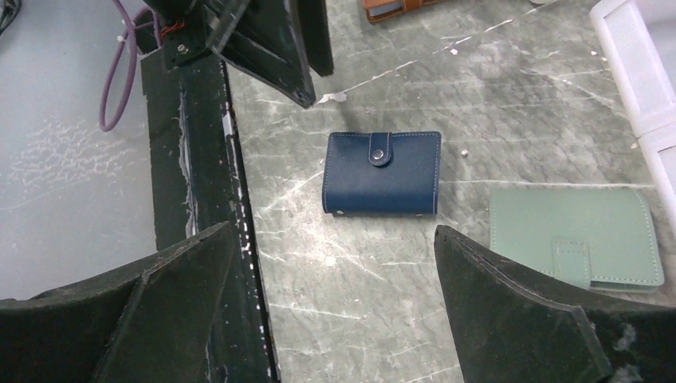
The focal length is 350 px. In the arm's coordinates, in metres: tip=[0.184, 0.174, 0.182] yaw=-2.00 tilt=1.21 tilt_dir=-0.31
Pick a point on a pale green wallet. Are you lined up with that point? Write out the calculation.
Pale green wallet: at (575, 233)
Where the gripper would land, going straight down: (398, 270)
Error right in the image ≈ 0.135 m
Error up in the image ≈ 0.019 m
Image right, in the arm's axes = (cos(yaw), sin(yaw)) = (cos(-2.00), sin(-2.00)) = (-0.416, -0.909)
Image up, in the arm's axes = (-sin(yaw), cos(yaw)) = (0.909, -0.416)
Move = error right · image right + error up · image up = 0.135 · (-0.416, -0.909) + 0.019 · (0.909, -0.416) = (-0.039, -0.131) m
Target = tip + move = (0.184, 0.174) + (-0.039, -0.131) = (0.145, 0.043) m
Distance to move = √((-0.039)² + (-0.131)²) = 0.137 m
Lined up (within 0.02 m)? 0.137 ≥ 0.02, so no
